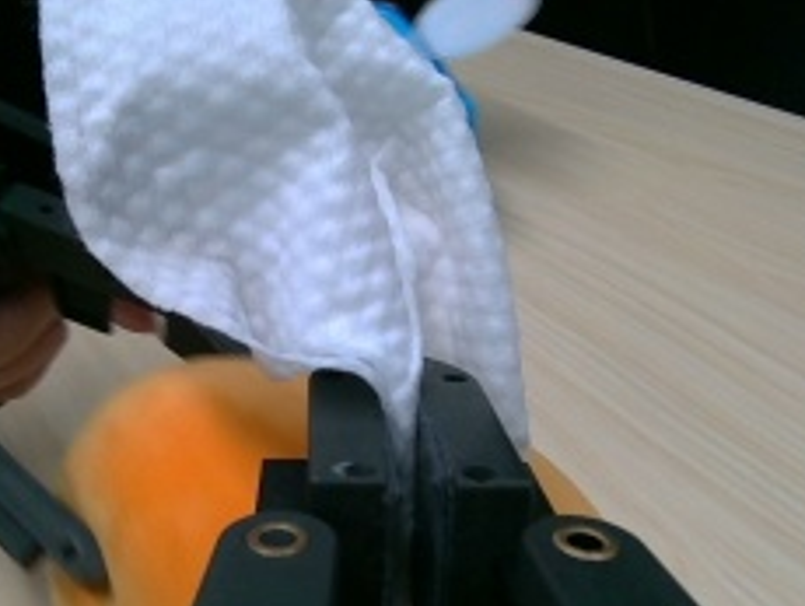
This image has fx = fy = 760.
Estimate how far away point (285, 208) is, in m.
0.098
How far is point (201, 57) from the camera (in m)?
0.093
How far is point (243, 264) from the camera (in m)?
0.102
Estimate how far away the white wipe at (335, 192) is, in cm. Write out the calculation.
Real size ≈ 5.9 cm
Edges: (68, 192), (488, 192)
Size in the image = 488 - 68 = 420 px
Depth = focal length * real size / size in the image = 760 * 5.9 / 420 = 10.7 cm
